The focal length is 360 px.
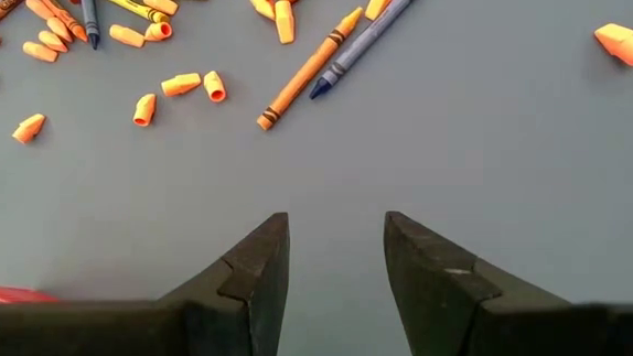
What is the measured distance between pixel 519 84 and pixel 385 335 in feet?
0.473

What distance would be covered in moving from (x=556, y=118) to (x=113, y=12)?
0.313 metres

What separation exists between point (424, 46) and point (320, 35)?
6.3cm

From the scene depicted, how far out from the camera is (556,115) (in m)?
0.178

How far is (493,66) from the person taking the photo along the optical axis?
0.625 feet

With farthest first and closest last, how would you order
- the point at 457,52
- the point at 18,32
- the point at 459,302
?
the point at 18,32 → the point at 457,52 → the point at 459,302

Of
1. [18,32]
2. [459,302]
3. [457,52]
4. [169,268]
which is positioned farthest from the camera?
[18,32]

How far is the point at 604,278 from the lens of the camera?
16.0 cm

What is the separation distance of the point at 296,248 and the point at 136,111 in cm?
14.3

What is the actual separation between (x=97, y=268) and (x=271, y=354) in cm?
20.6

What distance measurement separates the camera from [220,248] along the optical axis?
8.32 inches

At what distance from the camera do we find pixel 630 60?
6.63 inches

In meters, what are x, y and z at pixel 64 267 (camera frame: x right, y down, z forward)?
(-0.172, 0.061, 0.239)

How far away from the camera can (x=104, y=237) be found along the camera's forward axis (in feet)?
0.771

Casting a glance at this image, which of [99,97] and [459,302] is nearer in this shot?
[459,302]

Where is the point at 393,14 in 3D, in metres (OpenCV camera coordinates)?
(0.044, -0.095, 0.207)

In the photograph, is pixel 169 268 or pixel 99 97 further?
pixel 99 97

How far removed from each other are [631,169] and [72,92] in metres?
0.354

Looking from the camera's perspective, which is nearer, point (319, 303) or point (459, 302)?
point (459, 302)

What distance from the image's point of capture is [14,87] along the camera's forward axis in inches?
11.38

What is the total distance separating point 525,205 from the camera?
17.3cm

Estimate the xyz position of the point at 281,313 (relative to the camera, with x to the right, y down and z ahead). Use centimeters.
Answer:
(-0.9, 3.5, 9.2)

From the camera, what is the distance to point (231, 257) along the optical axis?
74mm
